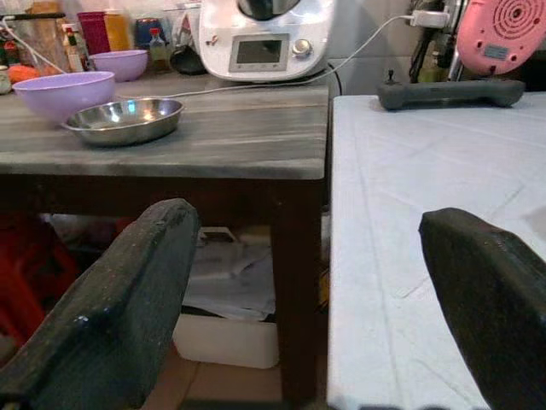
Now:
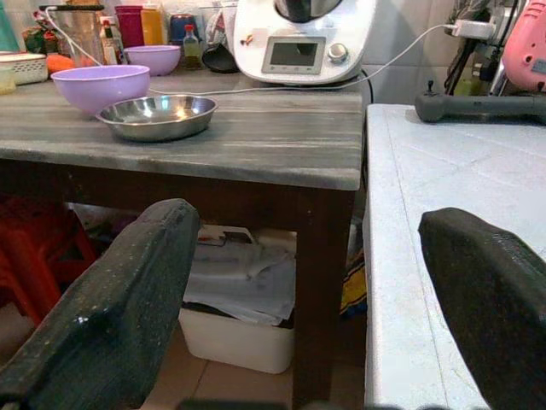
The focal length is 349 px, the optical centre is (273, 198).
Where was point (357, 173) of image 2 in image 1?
[321, 162]
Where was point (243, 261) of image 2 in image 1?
[226, 260]
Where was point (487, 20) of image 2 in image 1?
[442, 10]
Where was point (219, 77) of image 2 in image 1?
[189, 79]
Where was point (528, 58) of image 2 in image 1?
[479, 44]
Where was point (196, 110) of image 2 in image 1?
[163, 112]
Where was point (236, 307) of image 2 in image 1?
[222, 306]
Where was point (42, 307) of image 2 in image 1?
[24, 326]
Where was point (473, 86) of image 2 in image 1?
[434, 74]
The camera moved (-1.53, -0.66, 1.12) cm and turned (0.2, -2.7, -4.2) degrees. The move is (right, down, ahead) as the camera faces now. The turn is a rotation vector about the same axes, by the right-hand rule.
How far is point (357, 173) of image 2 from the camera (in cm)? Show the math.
In image 1: (321, 162)
Lens distortion: small
Without the rotation = (321, 162) rotated by (-0.2, 2.7, 4.2) degrees = (340, 167)
Disparity in x = 340 - 357 = -17 px
Pixels from centre = 340 - 273 = 67 px
Depth = (focal length * move right - pixels from centre * move ahead) / disparity = (349 * (-1.53) - 67 * 1.12) / (-17) = (-533.97 - 75.04) / (-17) = -609.01 / (-17) = 35.8 cm
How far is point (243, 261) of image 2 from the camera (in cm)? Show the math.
In image 1: (226, 260)
Lens distortion: small
Without the rotation = (226, 260) rotated by (-0.2, 2.7, 4.2) degrees = (238, 258)
Disparity in x = 238 - 243 = -5 px, too small to triangulate
Estimated depth ≈ 93.5 cm
